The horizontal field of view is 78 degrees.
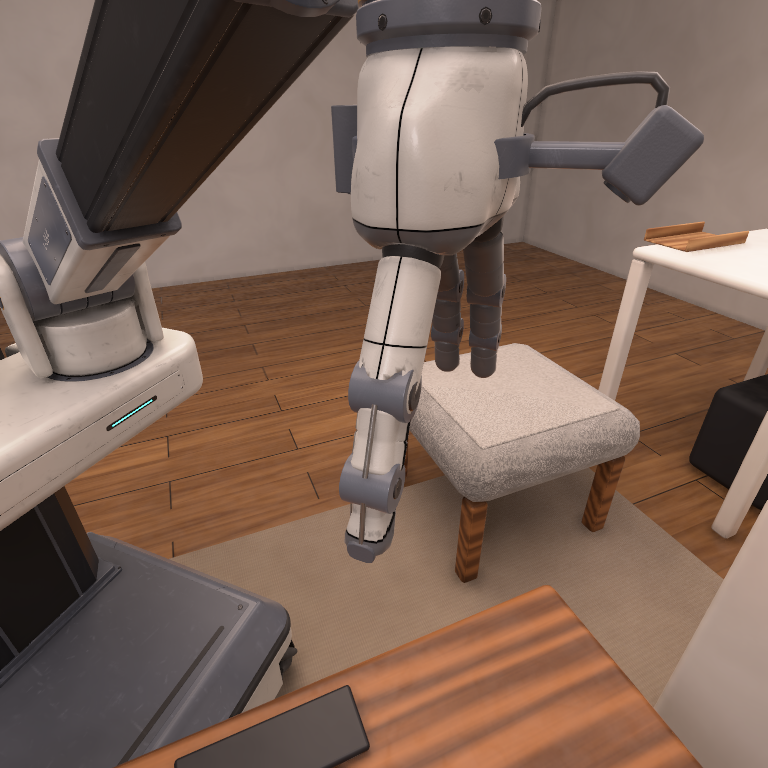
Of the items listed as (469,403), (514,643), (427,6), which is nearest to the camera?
(427,6)

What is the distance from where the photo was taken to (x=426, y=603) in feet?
3.968

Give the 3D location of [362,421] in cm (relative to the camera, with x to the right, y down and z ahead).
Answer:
(-0.7, 1.3, 16.3)

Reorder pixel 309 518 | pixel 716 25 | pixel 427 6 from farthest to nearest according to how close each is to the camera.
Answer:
pixel 716 25 > pixel 309 518 > pixel 427 6

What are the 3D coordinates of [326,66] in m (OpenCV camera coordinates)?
(-0.377, -2.084, 3.118)

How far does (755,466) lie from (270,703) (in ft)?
4.319

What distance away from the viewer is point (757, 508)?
4.871ft

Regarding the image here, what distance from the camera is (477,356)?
28.3 cm

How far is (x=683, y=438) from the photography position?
180.7 centimetres

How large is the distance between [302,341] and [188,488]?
45.60 inches

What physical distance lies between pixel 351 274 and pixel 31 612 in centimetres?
302.6

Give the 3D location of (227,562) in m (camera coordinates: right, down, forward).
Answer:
(-0.436, 0.497, 1.322)

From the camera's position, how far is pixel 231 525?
144.9cm

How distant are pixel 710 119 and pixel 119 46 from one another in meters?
3.411

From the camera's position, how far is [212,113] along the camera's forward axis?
265 millimetres

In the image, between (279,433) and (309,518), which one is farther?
(279,433)

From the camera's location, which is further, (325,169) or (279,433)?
(325,169)

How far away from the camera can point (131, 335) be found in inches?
26.85

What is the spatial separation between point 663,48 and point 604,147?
3683mm

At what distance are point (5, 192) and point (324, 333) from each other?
6.781ft

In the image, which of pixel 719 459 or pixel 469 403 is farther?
pixel 719 459

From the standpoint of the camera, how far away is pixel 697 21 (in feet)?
8.681

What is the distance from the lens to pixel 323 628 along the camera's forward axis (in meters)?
1.154
